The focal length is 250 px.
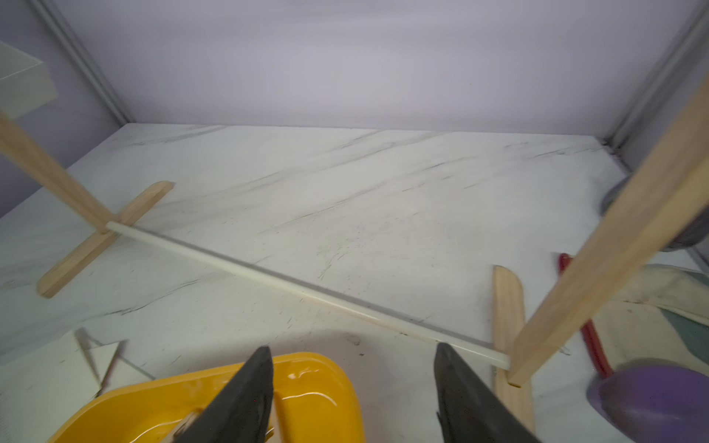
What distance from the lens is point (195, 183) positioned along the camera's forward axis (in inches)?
19.18

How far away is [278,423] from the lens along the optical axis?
0.753 ft

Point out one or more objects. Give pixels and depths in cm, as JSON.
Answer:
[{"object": "yellow tray", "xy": [318, 384], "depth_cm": 23.6}]

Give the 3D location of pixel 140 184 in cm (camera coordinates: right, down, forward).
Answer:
(-42.2, -6.0, 50.0)

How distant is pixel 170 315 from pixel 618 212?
0.428 m

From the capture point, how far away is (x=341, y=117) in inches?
22.90

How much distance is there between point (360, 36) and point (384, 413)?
21.19 inches

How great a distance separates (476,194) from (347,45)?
353mm

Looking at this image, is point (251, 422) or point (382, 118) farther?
point (382, 118)

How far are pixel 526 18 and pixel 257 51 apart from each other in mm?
494

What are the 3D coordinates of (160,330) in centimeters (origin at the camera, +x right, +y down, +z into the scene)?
(-23.4, 13.3, 30.7)

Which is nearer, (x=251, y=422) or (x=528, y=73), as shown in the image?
(x=251, y=422)

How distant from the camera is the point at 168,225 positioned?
42.0 centimetres

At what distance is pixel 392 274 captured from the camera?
33.3 cm

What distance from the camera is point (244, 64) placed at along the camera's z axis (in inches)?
21.22

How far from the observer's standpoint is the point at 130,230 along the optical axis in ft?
1.292

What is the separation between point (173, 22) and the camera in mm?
506

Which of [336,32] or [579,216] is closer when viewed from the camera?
[579,216]
